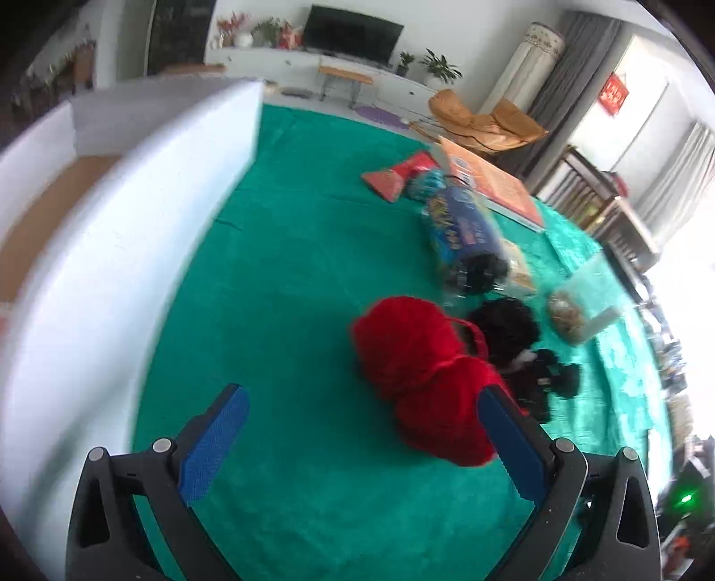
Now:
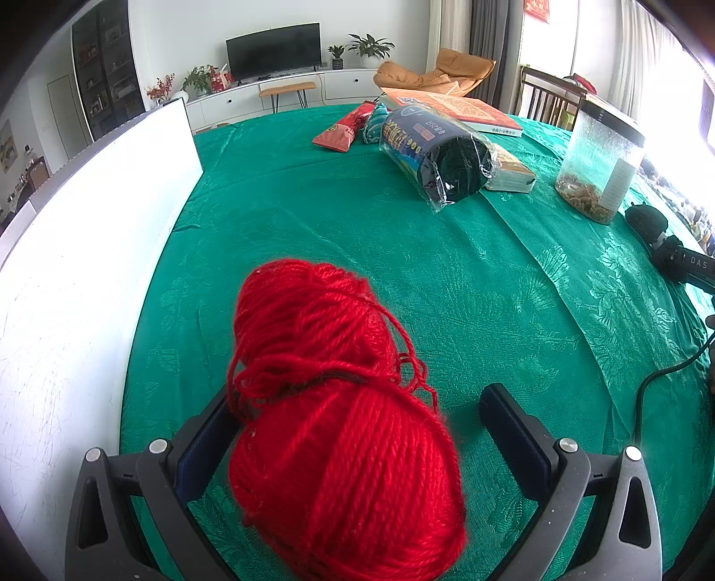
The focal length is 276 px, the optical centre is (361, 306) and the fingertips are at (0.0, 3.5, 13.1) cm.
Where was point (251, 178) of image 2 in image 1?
[299, 194]
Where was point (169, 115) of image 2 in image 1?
[247, 98]
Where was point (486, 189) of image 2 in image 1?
[492, 292]
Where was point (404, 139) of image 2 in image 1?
[447, 225]
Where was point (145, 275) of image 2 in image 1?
[184, 263]
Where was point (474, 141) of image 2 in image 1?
[503, 259]
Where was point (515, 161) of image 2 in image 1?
[526, 272]
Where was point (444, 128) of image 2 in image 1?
[485, 235]
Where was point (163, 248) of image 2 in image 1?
[204, 236]
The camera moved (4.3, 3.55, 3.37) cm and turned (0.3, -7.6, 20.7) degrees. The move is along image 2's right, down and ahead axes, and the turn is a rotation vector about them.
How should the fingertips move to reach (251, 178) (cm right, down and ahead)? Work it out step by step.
In image 1: (299, 194)
Lens distortion: too large to triangulate
Depth ≈ 22.8 cm
Right of the camera ≈ -10.5 cm
Down from the camera ≈ -12.2 cm
Offset = (right, down, depth) − fingertips = (-10.5, -12.2, 22.8) − (0.0, 3.5, 13.1) = (-10.5, -15.7, 9.7) cm
Between the fingers? no
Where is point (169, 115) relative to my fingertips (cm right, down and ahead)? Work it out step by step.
In image 1: (247, 98)
Lens distortion: too large to triangulate
Depth ≈ 15.5 cm
Right of the camera ≈ -17.2 cm
Down from the camera ≈ -17.2 cm
Offset = (right, down, depth) − fingertips = (-17.2, -17.2, 15.5) − (0.0, 3.5, 13.1) = (-17.2, -20.7, 2.4) cm
Between the fingers? no
